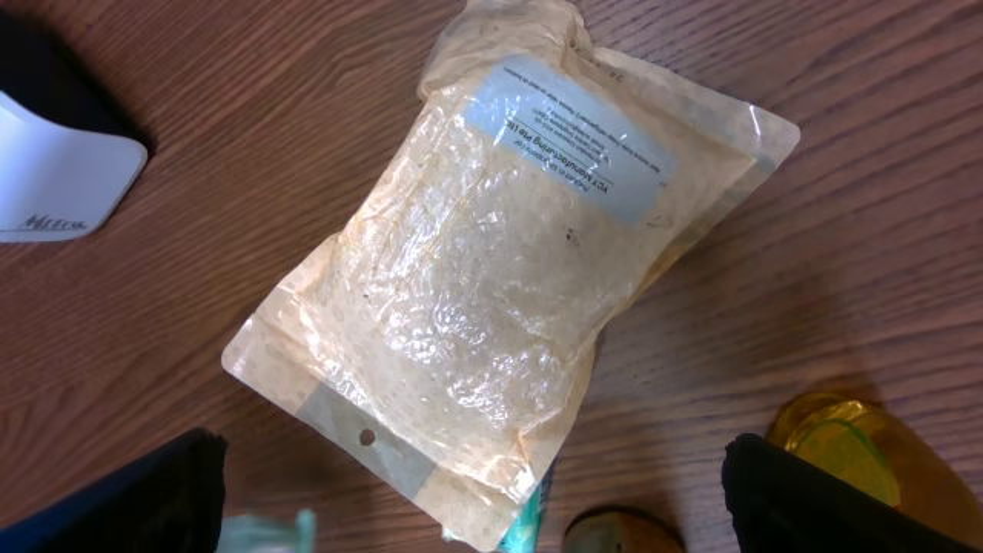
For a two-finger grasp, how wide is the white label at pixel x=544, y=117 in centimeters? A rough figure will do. 3 centimeters
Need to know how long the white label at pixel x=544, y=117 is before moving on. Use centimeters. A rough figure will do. 8 centimeters
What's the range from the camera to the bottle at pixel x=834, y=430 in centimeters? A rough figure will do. 20 centimeters
